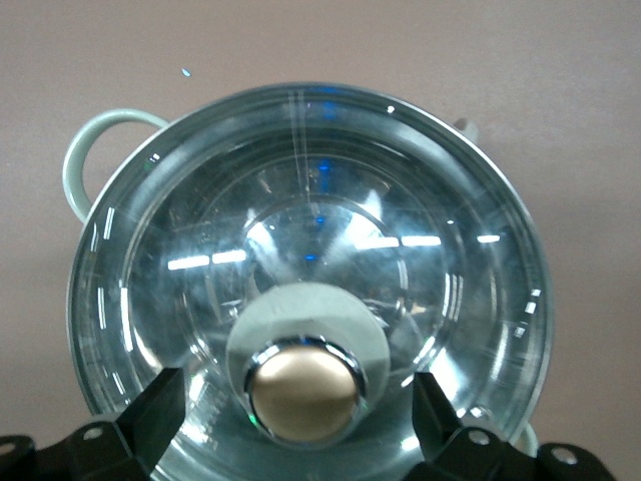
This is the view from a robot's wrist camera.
Depth estimate for the copper knob at 302,388, please. (Unit: centimetres) Answer in a sentence. The camera is separated from the copper knob at 302,388 by 13.6 centimetres.
Quick one: depth of the surface at 401,425? (Unit: centimetres) Answer in a sentence. Measured from the camera, the surface at 401,425 is 19.8 centimetres away.
Not the pixel distance, the real one: how far is the surface at 385,436 from the copper knob at 302,388? (Unit: centimetres) Answer in a sentence. A string stretched from the surface at 385,436 to the copper knob at 302,388 would measure 9.0 centimetres.
What's the depth to the surface at 418,214? (Unit: centimetres) Answer in a sentence. The distance between the lens and the surface at 418,214 is 24.4 centimetres.
How much more remote from the camera is the surface at 253,187 than the surface at 385,436? (Unit: centimetres) Answer in a sentence. Depth-wise, the surface at 253,187 exceeds the surface at 385,436 by 3.4 centimetres.
Say how far the surface at 418,214 is from the surface at 461,247. (Unit: centimetres) Answer in a sentence. The surface at 418,214 and the surface at 461,247 are 3.4 centimetres apart.
How much deeper does the surface at 461,247 sit in the image than the surface at 84,453? (Unit: centimetres) Answer in a sentence. The depth offset of the surface at 461,247 relative to the surface at 84,453 is 13.0 centimetres.
Could you estimate how far the surface at 306,86 is from the camera? (Unit: centimetres) Tell me briefly. The surface at 306,86 is at a depth of 17.6 centimetres.
